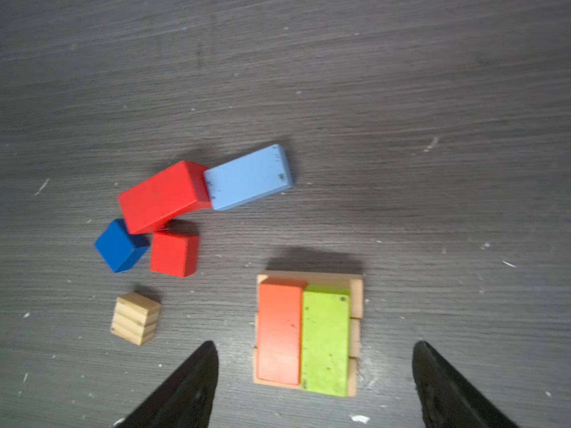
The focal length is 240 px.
Q: Would a 72 mm slot accommodate the lime green bar @ 324,300 widthwise?
A: yep
Q: The red notched block @ 171,195 length?
A: 65 mm
Q: Please determine how far apart the red notched block @ 171,195 and the orange bar @ 279,337 are.
A: 118 mm
